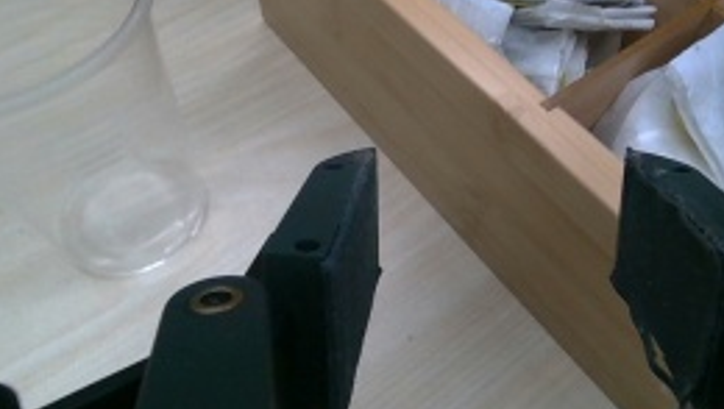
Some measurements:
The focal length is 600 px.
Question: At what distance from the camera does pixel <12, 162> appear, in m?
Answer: 0.146

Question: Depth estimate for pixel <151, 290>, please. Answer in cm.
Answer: 20.7

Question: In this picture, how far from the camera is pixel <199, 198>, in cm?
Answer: 21.2

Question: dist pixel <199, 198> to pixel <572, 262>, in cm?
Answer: 12.4

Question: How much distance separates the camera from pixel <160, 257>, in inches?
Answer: 8.2

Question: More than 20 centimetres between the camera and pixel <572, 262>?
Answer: no

